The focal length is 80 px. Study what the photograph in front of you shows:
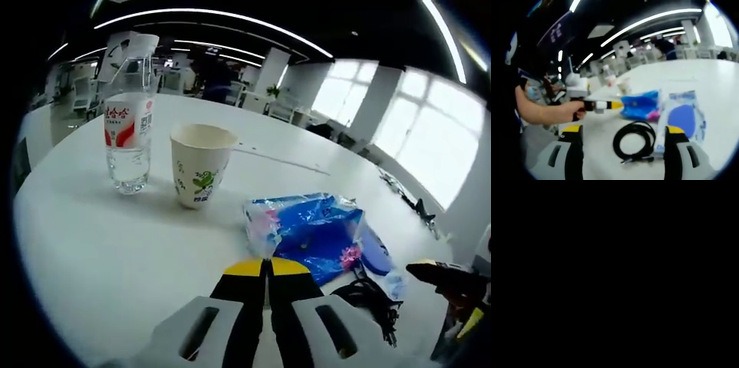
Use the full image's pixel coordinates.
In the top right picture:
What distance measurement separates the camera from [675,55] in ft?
6.645

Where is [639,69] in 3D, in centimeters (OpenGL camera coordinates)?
(19.7, 26.5, -91.0)

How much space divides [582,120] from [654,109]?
323 millimetres

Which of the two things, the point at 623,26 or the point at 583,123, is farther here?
the point at 623,26

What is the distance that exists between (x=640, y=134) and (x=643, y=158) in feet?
0.236

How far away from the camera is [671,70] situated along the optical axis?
49.9cm

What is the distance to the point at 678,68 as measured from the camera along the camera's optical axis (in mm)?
480

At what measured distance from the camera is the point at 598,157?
0.471ft

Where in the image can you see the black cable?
(634,140)

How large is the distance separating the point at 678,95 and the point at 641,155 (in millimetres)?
215

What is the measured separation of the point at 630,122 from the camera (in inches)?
9.13

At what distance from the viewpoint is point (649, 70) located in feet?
2.319

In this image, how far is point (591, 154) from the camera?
0.507ft

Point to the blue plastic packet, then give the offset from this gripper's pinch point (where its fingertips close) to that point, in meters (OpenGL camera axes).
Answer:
(641, 104), offset (0.047, 0.015, -0.108)

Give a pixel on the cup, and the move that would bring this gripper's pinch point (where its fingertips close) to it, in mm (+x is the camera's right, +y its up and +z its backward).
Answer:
(623, 86), offset (-4, 77, -219)

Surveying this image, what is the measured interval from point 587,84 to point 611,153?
20.6cm

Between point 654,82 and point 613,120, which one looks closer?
point 613,120

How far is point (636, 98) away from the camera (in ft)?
0.795

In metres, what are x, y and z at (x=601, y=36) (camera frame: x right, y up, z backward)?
(-0.935, 2.516, -2.911)

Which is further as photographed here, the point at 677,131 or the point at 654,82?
the point at 654,82

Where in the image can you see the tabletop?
(709, 78)
